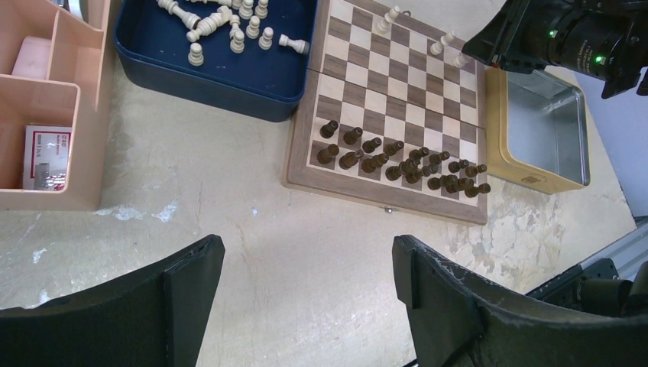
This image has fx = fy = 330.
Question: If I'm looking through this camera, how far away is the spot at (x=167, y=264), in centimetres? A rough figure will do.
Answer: 10 centimetres

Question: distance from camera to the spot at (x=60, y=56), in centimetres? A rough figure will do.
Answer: 28 centimetres

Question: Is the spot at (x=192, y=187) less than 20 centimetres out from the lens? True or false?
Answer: False

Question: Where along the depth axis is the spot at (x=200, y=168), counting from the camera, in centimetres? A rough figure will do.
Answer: 35 centimetres

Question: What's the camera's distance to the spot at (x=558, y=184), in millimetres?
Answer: 510 millimetres

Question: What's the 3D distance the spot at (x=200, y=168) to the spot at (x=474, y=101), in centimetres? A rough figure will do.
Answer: 40 centimetres

